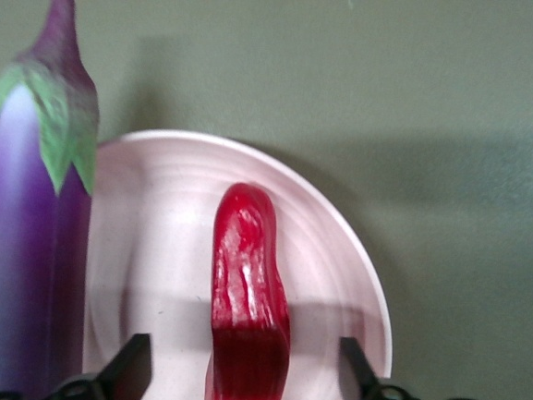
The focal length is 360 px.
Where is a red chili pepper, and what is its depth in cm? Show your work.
Pixel: (248, 268)
Edges: (211, 312), (289, 320)
Size in pixels = √((289 - 211)² + (320 - 312)²) = 78 px
Actual size ≈ 3.4 cm
Distance from the camera = focal length × actual size / size in pixels = 360 × 3.4 / 78 = 15.7 cm
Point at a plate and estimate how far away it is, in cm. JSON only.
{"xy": [330, 240], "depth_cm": 16.0}
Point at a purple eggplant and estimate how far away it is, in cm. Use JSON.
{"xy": [30, 240], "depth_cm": 12.9}
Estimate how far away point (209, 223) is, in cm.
17.6
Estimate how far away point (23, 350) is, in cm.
13.5
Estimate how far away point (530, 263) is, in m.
0.163
